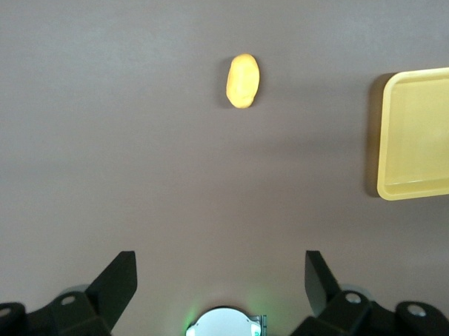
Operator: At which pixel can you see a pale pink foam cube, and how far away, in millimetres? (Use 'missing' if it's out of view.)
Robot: missing
Operator: Q: in the gripper frame, how should the end effector translate to align with the potato at <241, 81>? No need to be exact. (Use 'missing' if it's out of view.)
Robot: 14 mm to the right; 169 mm up
